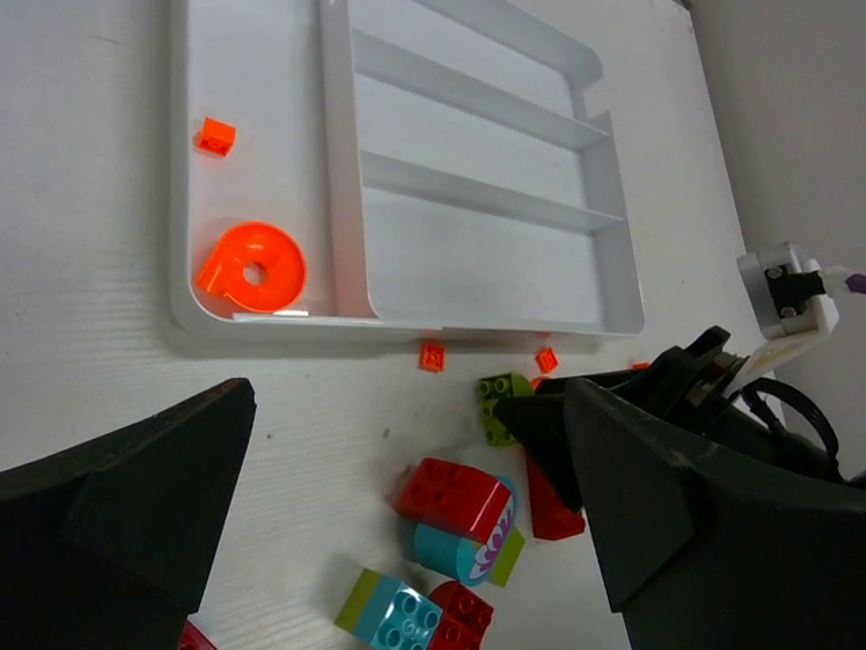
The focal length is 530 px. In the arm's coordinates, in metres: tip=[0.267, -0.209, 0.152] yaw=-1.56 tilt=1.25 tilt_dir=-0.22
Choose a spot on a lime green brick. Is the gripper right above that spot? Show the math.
Lime green brick: pixel (512, 549)
Going straight down, the gripper lands at: (256, 434)
Error right in the image ≈ 0.146 m
Error up in the image ≈ -0.061 m
Image right, in the arm's axes = (cos(yaw), sin(yaw)) = (cos(-1.56), sin(-1.56)) = (0.011, -1.000)
Image up, in the arm's axes = (-sin(yaw), cos(yaw)) = (1.000, 0.011)
Move = error right × image right + error up × image up = 0.146 × (0.011, -1.000) + (-0.061) × (1.000, 0.011) = (-0.059, -0.147) m
New position = tip + move = (0.267, -0.209) + (-0.059, -0.147) = (0.208, -0.356) m
Distance to move = √((-0.059)² + (-0.147)²) = 0.158 m
Lined up (within 0.02 m)? 0.158 ≥ 0.02, so no
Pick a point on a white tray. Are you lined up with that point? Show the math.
White tray: pixel (474, 222)
Going straight down, the gripper lands at: (256, 434)
Error right in the image ≈ 0.142 m
Error up in the image ≈ 0.159 m
Image right, in the arm's axes = (cos(yaw), sin(yaw)) = (cos(-1.56), sin(-1.56)) = (0.011, -1.000)
Image up, in the arm's axes = (-sin(yaw), cos(yaw)) = (1.000, 0.011)
Move = error right × image right + error up × image up = 0.142 × (0.011, -1.000) + 0.159 × (1.000, 0.011) = (0.161, -0.140) m
New position = tip + move = (0.267, -0.209) + (0.161, -0.140) = (0.428, -0.349) m
Distance to move = √(0.161² + (-0.140)²) = 0.213 m
Lined up (within 0.02 m)? 0.213 ≥ 0.02, so no
